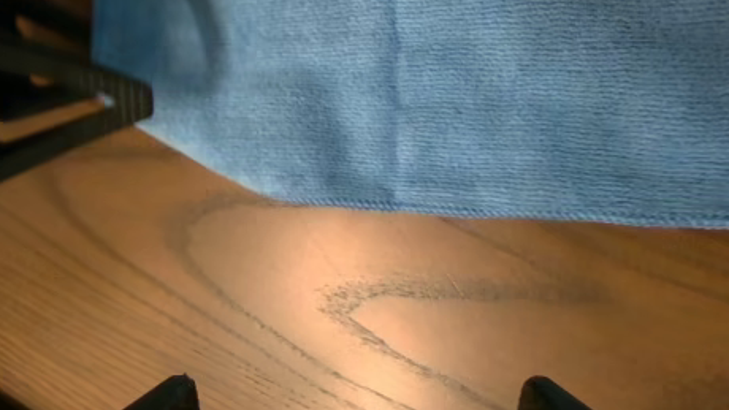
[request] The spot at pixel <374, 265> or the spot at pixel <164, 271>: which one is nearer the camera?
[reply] spot at pixel <374, 265>
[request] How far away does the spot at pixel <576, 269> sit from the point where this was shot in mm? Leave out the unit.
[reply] 194
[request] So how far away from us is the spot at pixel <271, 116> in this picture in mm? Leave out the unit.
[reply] 228
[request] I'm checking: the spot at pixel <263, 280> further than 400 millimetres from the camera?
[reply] no
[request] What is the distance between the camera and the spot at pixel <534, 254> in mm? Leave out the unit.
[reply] 198
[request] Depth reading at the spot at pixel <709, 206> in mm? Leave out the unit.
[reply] 175
